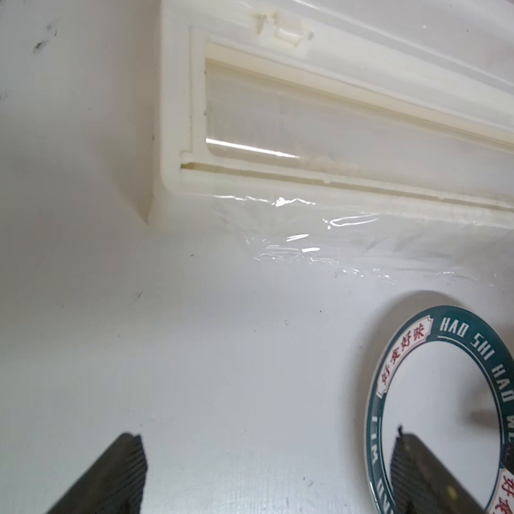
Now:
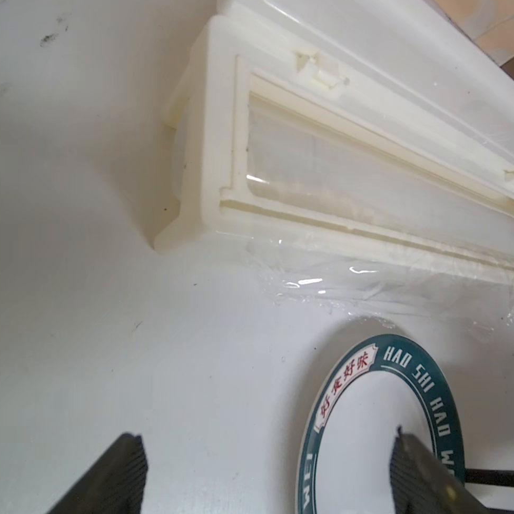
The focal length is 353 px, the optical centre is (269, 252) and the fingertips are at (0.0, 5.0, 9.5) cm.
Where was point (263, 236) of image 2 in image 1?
[227, 194]
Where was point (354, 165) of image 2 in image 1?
[330, 119]
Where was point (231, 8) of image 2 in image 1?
out of view
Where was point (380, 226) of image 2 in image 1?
[362, 177]
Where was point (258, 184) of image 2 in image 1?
[221, 146]
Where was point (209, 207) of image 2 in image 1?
[169, 171]
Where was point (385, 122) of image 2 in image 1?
[364, 72]
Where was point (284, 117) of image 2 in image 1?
[249, 80]
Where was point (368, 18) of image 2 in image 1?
out of view
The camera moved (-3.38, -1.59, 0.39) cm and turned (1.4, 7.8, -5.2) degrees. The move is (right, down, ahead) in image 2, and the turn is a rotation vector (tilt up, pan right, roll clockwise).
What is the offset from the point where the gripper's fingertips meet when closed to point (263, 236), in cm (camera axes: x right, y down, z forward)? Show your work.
In image 1: (227, 194)
Lens distortion: small
Corrected for the turn = (227, 194) rotated by (-1.4, -7.8, 5.2) degrees = (183, 196)
Parallax in x = 183 - 263 = -80 px
Pixels from centre = 183 - 269 = -86 px
Depth = (focal length × move right - pixels from centre × move ahead) / parallax = (353 × (-3.38) - (-86) × 0.39) / (-80) = (-1193.14 - (-33.54)) / (-80) = -1159.6 / (-80) = 14.5 cm
Right of the camera = (x - centre x) × depth / focal length = (263 - 269) × 14.5 / 353 = -0.2 cm
Down from the camera = (y - centre y) × depth / focal length = (236 - 252) × 14.5 / 353 = -0.7 cm
From the fingertips = (right, down, depth) - fingertips = (-0.2, -0.7, 14.5) - (0.0, 5.0, 9.5) = (-0.2, -5.7, 5.0) cm
Would the fingertips close on that exact spot? no
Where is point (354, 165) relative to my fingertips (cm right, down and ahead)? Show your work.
In image 1: (330, 119)
Lens distortion: small
Corrected for the turn = (330, 119) rotated by (-1.4, -7.8, 5.2) degrees = (292, 135)
Parallax in x = 292 - 354 = -62 px
Pixels from centre = 292 - 269 = 23 px
Depth = (focal length × move right - pixels from centre × move ahead) / parallax = (353 × (-3.38) - 23 × 0.39) / (-62) = (-1193.14 - 8.97) / (-62) = -1202.11 / (-62) = 19.4 cm
Right of the camera ≈ 4.6 cm
Down from the camera ≈ -4.5 cm
From the fingertips = (right, down, depth) - fingertips = (4.6, -4.5, 19.4) - (0.0, 5.0, 9.5) = (4.6, -9.5, 9.9) cm
Would the fingertips close on that exact spot? no
